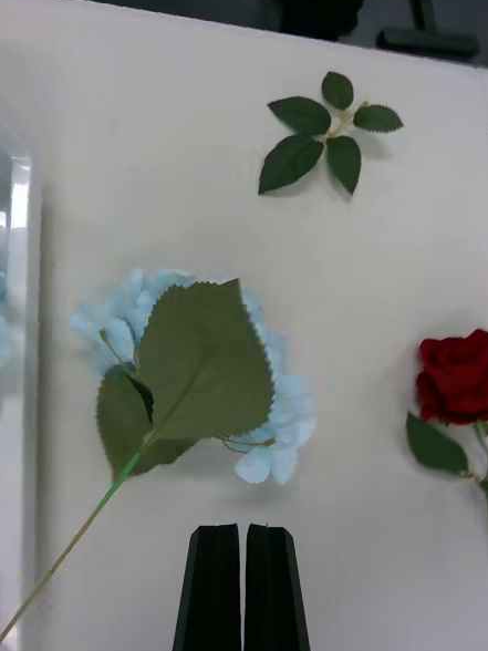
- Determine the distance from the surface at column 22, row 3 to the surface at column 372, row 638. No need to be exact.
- 60 centimetres
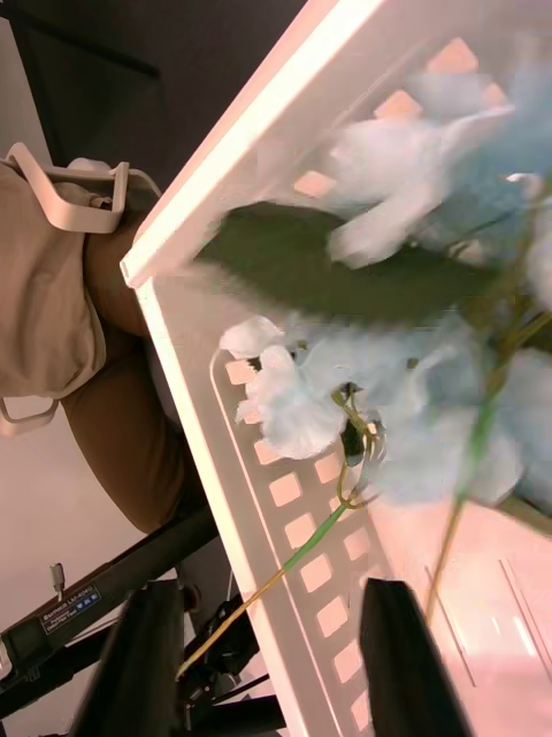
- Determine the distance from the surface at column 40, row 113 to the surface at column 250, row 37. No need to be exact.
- 136 centimetres
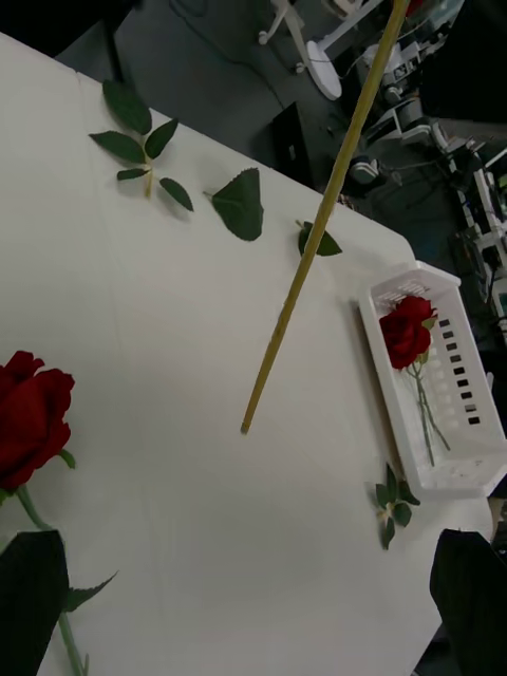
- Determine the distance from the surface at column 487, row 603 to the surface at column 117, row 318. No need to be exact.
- 33 centimetres
